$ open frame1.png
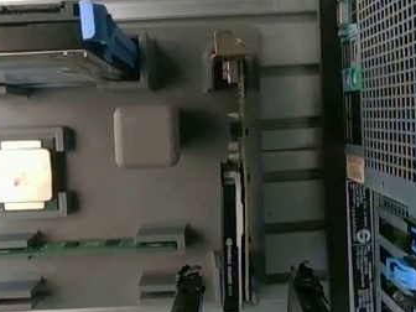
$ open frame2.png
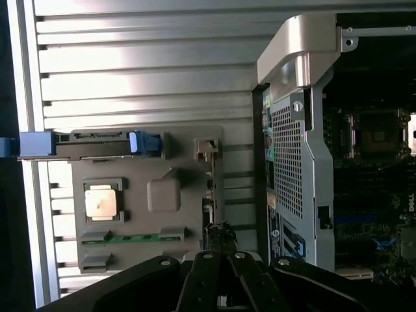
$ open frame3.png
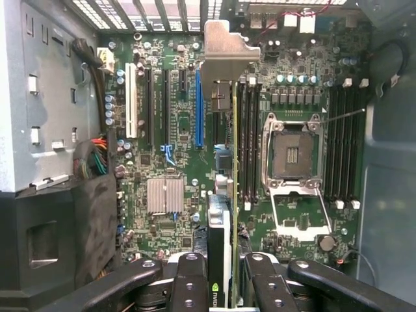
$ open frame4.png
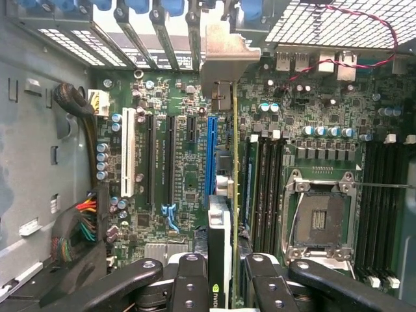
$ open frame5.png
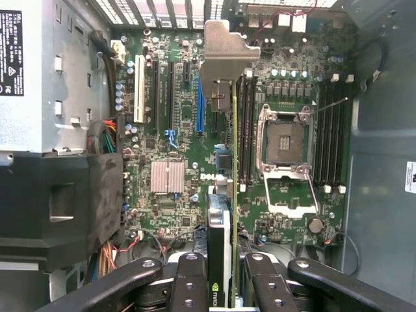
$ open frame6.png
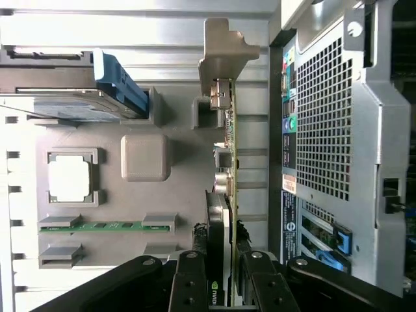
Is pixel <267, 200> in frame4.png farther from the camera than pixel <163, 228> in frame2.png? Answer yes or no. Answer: No.
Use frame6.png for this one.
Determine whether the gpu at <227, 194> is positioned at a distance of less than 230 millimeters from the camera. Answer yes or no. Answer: Yes.
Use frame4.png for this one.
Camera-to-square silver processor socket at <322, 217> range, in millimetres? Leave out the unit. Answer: 265
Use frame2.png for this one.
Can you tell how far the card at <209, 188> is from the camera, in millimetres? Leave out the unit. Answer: 306
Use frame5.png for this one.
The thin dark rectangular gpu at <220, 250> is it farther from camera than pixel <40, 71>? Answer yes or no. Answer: No.
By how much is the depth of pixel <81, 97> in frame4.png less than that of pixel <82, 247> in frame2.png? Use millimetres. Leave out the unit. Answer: 154
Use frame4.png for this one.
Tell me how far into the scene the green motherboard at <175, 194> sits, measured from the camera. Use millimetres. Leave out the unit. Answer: 262
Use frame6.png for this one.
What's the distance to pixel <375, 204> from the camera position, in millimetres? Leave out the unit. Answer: 139
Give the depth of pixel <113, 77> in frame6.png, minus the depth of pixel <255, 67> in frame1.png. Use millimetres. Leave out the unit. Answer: -219
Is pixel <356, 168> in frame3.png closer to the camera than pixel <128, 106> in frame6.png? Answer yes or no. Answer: No.
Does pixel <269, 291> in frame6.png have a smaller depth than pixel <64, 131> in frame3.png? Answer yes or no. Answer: Yes.
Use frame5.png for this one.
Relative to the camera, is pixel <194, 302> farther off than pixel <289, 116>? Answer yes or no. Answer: No.
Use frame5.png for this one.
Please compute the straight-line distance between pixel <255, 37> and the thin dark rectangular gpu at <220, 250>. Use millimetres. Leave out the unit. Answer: 295
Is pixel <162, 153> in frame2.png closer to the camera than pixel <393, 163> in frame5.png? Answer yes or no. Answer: No.
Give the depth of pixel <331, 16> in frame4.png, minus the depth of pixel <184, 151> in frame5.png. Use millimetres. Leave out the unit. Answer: -181
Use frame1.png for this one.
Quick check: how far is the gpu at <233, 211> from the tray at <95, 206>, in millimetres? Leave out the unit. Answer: 123
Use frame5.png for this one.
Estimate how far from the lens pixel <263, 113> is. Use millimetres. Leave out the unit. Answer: 344
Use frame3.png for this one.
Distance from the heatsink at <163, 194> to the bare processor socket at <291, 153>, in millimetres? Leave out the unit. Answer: 167
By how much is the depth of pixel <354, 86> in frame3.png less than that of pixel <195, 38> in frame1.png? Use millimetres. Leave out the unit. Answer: 52
